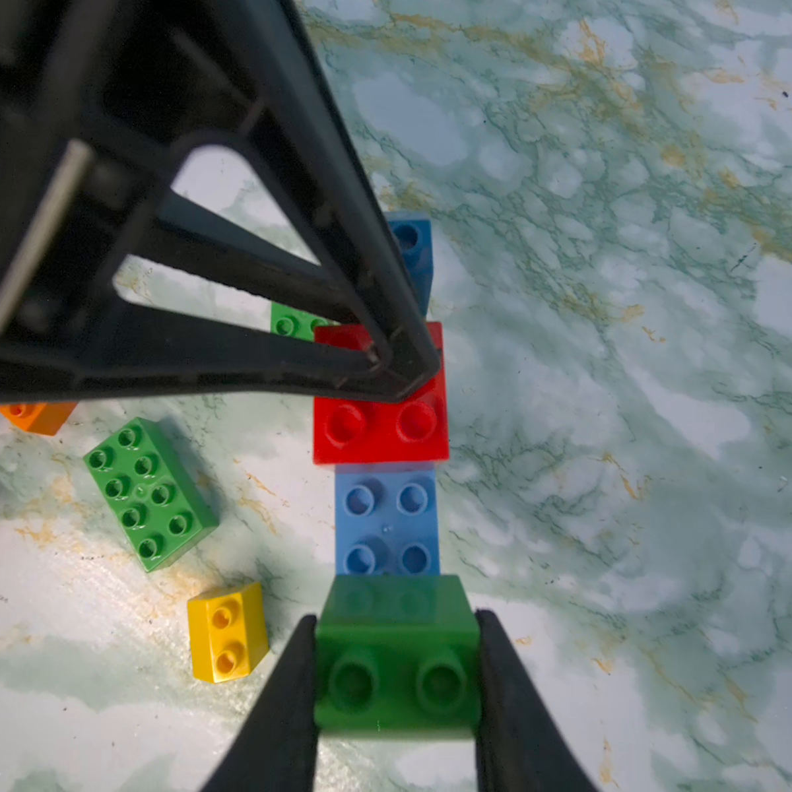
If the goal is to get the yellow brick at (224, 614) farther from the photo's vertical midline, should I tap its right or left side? right
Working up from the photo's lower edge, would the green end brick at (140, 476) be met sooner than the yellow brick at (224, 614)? no
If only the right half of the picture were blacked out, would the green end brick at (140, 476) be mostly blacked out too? no
